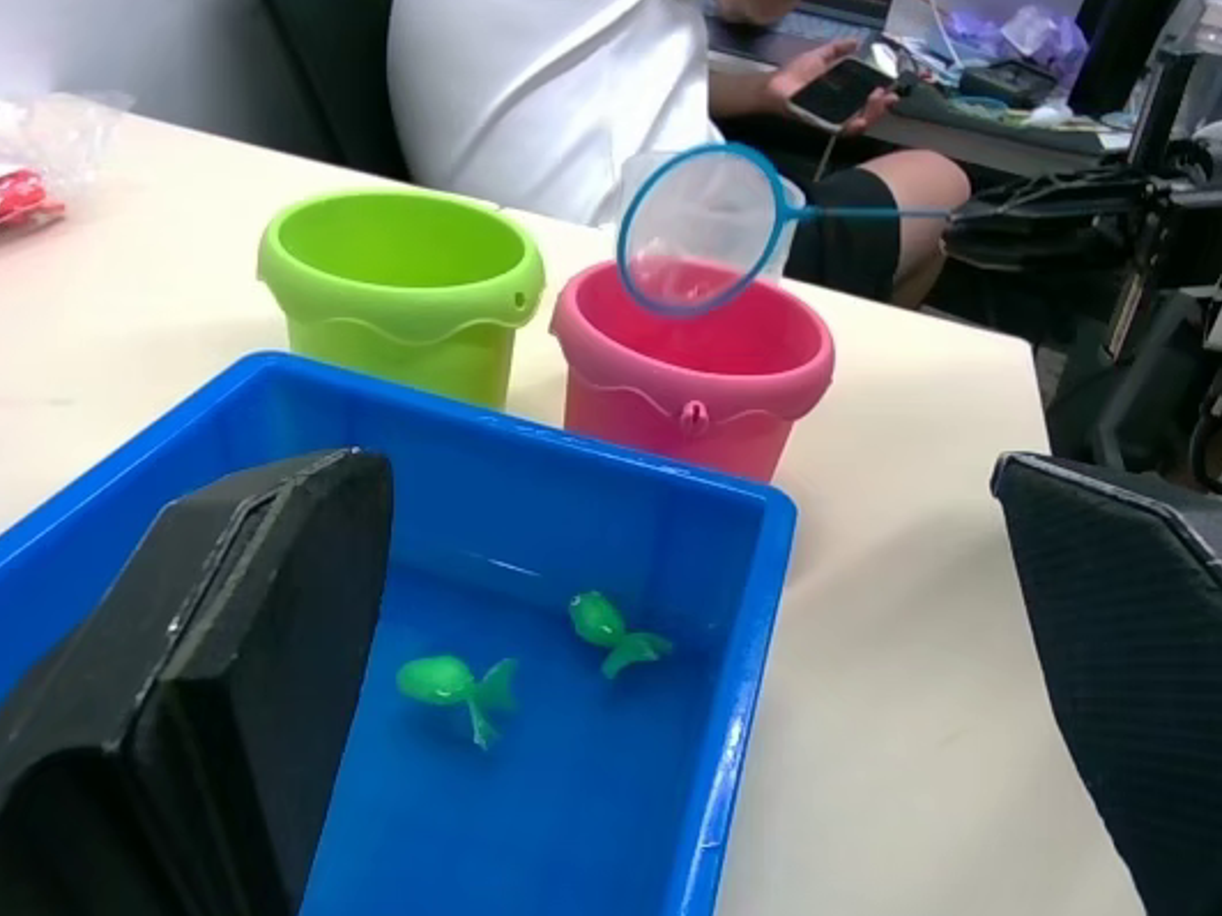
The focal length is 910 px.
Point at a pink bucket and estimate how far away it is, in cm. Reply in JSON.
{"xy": [709, 392], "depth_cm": 32.1}
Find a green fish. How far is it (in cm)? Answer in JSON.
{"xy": [438, 680], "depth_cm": 27.7}
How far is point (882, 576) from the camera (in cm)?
39.6
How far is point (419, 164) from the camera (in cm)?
92.6
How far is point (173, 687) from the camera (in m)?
0.06
